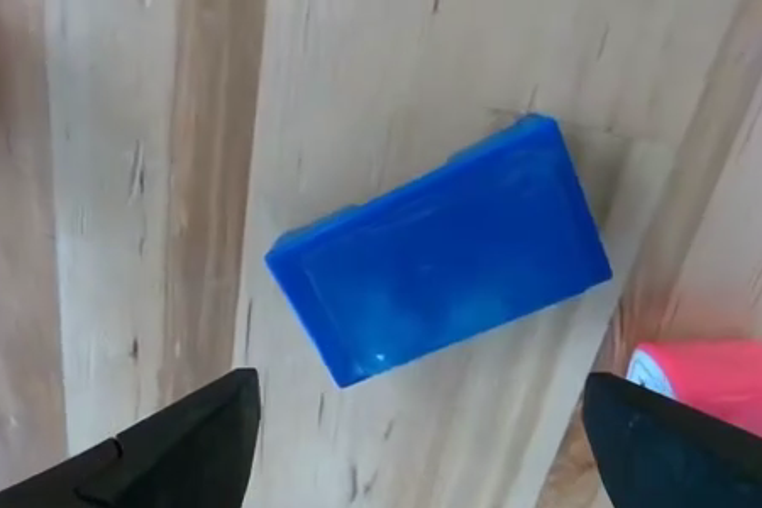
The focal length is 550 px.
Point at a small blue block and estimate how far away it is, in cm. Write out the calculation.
Location: (471, 248)
Endpoints: (305, 326), (581, 191)
Apparent span = √((581 − 305)² + (326 − 191)²) = 307 px
Actual span ≈ 5.9 cm
Depth = focal length × actual span ÷ apparent span = 550 × 5.9 ÷ 307 = 10.6 cm
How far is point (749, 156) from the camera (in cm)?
11.3
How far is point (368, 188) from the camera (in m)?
0.120
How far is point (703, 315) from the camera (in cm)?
12.8
